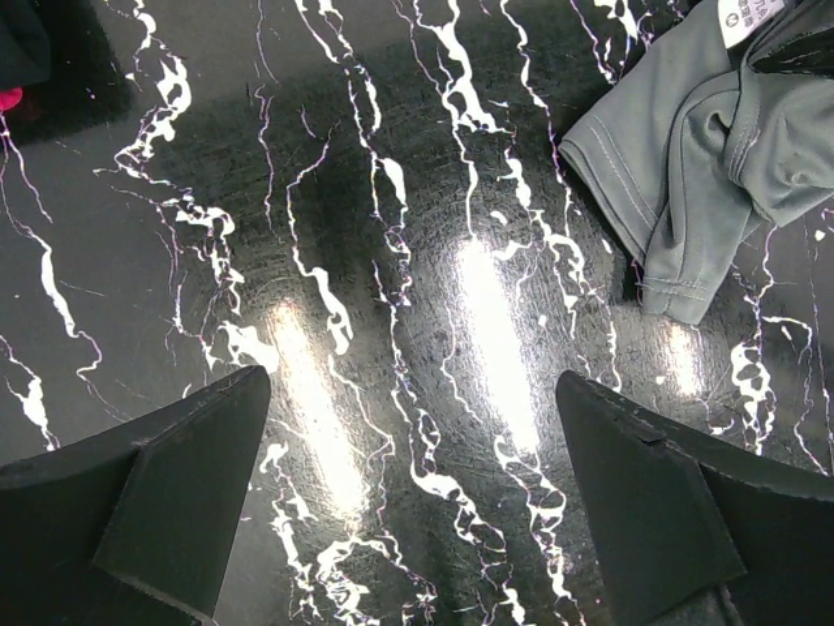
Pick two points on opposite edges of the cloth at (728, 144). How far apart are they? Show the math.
Physical size ≈ 12.8 cm
Edges: (646, 56), (796, 217)
Apparent size = √((796 - 646)² + (217 - 56)²) = 220 px
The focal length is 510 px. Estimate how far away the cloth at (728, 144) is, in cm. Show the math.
Distance from the camera = focal length × physical size / apparent size = 510 × 12.8 / 220 = 29.7 cm
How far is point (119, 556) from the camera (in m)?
0.076
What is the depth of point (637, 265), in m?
0.312
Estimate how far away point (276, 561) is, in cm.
31.9
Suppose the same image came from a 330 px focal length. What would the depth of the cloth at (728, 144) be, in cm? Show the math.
Distance from the camera = focal length × physical size / apparent size = 330 × 12.8 / 220 = 19.2 cm
